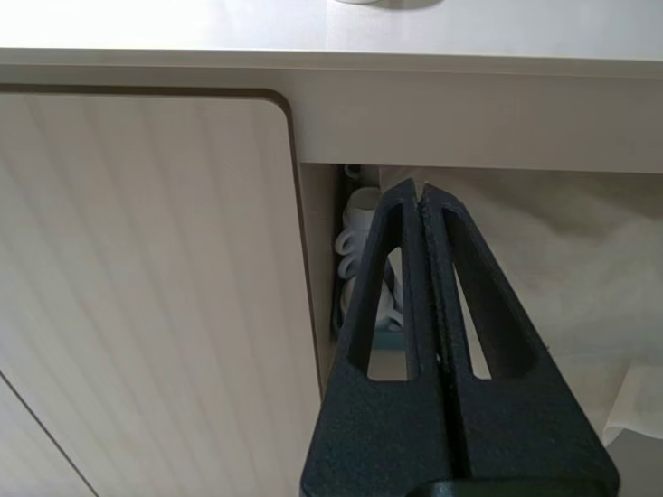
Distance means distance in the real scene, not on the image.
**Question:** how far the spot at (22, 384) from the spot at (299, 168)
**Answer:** 52.5 centimeters.

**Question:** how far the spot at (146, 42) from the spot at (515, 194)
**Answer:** 48.5 centimeters.

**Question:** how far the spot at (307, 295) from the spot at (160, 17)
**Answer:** 28.8 centimeters.

